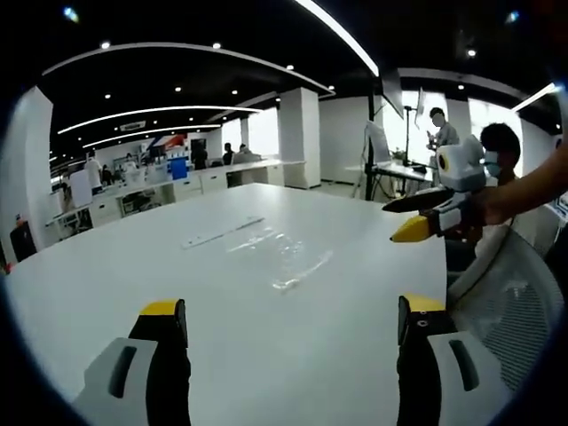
- Which one is more distant from the lens: point (236, 93) or point (235, 68)?
- point (236, 93)
- I need to know: is point (261, 116) over 31 feet from the camera? Return a boolean.
- false
- what is distance of point (368, 284) to the camera
- 1.1 feet
- Let me know whether point (273, 294) is farther from the camera than 0.61 feet. Return a boolean.
- true
- How far is point (149, 114) away from point (261, 116)?
- 12.3 feet
